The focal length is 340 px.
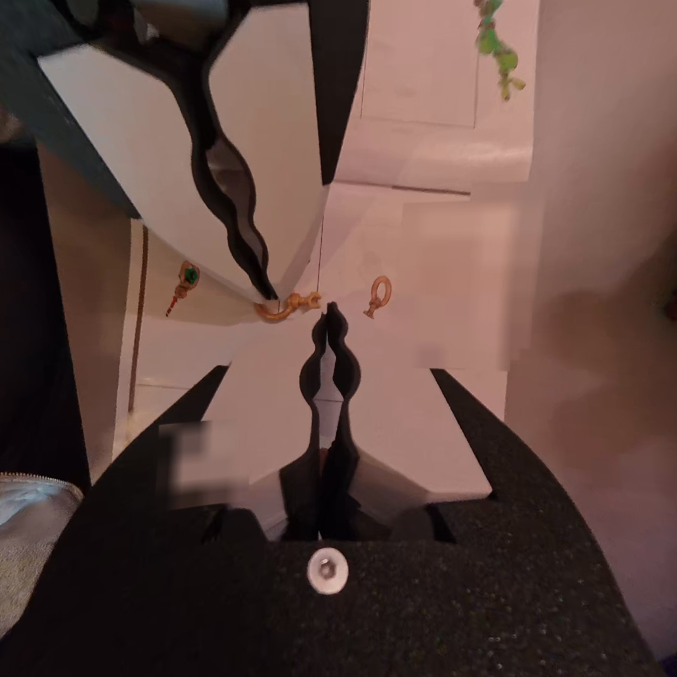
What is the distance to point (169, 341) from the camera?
0.150m

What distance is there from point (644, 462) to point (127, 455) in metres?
0.209

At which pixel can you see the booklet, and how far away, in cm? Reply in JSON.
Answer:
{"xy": [407, 153], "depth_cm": 15.4}

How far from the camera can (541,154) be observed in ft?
0.518

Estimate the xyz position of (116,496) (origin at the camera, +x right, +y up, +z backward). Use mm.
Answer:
(-41, -29, -61)

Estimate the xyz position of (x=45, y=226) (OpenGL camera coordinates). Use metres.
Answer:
(-0.229, 0.087, -0.257)

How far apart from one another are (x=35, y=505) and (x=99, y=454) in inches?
5.80

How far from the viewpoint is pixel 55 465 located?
0.251 meters

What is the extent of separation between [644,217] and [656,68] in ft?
0.227

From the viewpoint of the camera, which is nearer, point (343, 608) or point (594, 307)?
point (343, 608)

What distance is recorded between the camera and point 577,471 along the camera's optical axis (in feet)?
0.521

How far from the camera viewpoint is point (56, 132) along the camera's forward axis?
0.281 ft

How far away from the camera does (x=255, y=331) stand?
15.2 cm

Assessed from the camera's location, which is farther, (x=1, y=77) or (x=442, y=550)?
(x=1, y=77)

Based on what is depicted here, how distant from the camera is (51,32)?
72 mm

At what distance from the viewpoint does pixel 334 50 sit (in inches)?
3.19

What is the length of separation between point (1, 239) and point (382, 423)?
0.293m

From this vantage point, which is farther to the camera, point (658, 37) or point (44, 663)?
point (658, 37)

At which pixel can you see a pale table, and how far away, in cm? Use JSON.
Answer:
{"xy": [603, 327], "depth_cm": 16.0}
